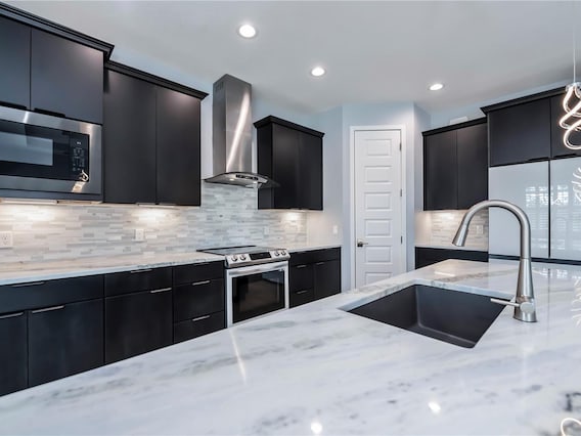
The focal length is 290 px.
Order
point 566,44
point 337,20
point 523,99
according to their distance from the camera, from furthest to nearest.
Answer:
point 523,99 → point 566,44 → point 337,20

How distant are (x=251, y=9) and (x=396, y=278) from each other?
205 cm

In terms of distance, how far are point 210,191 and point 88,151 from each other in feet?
4.24

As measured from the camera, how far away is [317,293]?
3.53 meters

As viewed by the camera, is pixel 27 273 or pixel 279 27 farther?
pixel 279 27

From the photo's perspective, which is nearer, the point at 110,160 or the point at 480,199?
the point at 110,160

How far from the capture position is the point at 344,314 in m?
1.06

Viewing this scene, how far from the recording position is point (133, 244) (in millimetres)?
2578

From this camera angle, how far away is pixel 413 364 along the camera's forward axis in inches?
27.4

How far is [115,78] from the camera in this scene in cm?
224

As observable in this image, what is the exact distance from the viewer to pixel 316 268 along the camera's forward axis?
3527mm

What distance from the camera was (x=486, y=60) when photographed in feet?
9.25

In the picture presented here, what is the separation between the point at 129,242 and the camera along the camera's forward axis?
256 cm

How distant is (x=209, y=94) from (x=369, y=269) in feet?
9.34

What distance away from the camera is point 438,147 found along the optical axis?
3964mm

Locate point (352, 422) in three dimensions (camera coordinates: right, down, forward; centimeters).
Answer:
(10, 34, 49)

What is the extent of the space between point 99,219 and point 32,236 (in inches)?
18.0

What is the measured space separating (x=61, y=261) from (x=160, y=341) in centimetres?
98

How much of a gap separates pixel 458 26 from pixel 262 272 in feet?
8.56

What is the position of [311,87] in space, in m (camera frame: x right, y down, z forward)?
(0.23, -1.49, 3.31)

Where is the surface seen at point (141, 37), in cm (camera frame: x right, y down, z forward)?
(-123, -149, 233)

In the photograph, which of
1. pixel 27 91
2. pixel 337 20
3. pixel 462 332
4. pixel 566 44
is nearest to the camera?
pixel 462 332

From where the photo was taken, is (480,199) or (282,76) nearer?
(282,76)
